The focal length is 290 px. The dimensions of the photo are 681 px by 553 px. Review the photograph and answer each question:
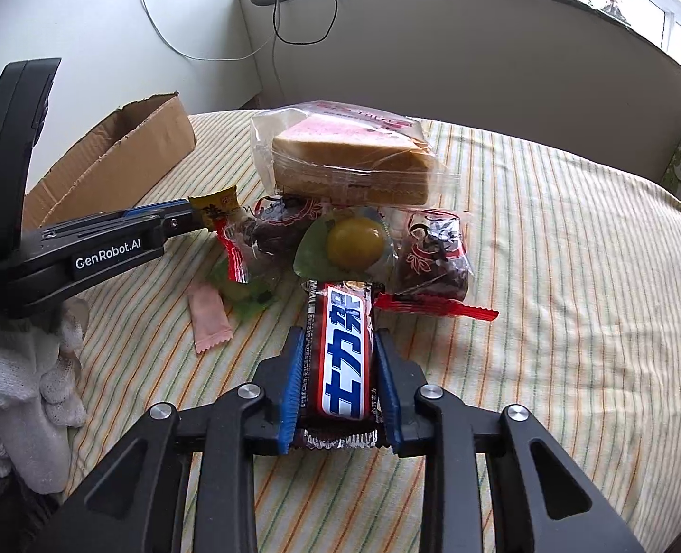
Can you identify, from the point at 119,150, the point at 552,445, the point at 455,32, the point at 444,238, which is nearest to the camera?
the point at 552,445

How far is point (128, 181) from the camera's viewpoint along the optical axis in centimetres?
19.7

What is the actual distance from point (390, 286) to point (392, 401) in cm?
5.7

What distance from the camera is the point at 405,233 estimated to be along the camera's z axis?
0.127m

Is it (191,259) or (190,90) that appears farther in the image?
(190,90)

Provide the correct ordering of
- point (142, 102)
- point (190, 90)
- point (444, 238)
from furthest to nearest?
1. point (190, 90)
2. point (142, 102)
3. point (444, 238)

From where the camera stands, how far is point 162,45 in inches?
13.13

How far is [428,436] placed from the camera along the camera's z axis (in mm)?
68

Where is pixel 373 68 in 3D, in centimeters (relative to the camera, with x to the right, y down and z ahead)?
(7.4, -44.8, 51.4)

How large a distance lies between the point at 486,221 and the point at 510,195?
1.46 inches

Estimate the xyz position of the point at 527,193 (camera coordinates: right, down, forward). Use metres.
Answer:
(0.136, -0.059, 0.175)

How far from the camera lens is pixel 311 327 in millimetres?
112

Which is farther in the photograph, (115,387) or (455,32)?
(455,32)

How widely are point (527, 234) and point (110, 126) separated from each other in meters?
0.471

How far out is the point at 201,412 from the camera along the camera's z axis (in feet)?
0.237

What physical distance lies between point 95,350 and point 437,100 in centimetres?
69.0

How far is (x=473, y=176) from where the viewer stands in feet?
0.618

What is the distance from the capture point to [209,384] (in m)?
0.125

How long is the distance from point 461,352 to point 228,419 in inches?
4.09

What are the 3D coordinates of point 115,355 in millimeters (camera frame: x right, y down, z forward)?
(-137, 51, 135)

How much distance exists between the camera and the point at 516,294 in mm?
137

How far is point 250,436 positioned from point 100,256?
8.2 cm

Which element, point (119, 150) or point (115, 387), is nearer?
point (115, 387)
